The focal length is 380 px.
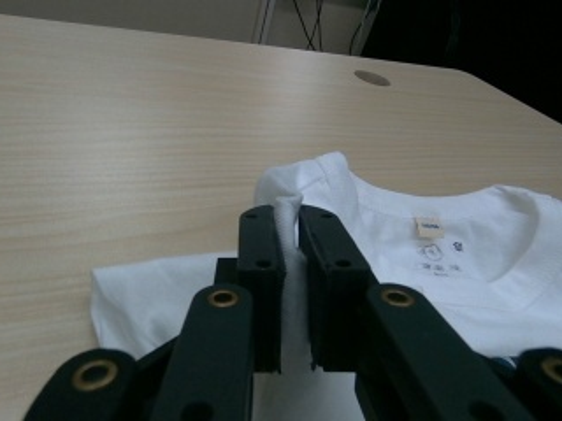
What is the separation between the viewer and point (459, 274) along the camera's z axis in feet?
0.699

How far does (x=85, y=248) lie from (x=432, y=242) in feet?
0.605

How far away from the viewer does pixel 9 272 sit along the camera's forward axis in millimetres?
157

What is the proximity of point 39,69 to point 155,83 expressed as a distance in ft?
0.309

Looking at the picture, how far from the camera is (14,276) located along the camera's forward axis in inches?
6.16

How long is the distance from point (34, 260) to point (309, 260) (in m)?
0.142

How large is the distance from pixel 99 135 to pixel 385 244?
198 millimetres

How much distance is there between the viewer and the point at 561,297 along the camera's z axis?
21.3 centimetres

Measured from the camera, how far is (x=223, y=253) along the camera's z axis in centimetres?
18.7

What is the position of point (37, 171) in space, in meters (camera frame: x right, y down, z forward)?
(-0.141, -0.023, 0.210)

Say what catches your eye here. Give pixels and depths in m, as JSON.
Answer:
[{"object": "collar label", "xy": [429, 228], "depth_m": 0.225}]

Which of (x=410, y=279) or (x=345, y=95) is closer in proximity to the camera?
(x=410, y=279)

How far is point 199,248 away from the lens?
0.648 feet

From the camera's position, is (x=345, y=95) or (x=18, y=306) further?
(x=345, y=95)

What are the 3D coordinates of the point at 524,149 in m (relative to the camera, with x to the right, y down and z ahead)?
(0.268, -0.067, 0.439)

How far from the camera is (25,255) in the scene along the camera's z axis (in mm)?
166

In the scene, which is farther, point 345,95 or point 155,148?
point 345,95

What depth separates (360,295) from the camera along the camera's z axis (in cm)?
7.7
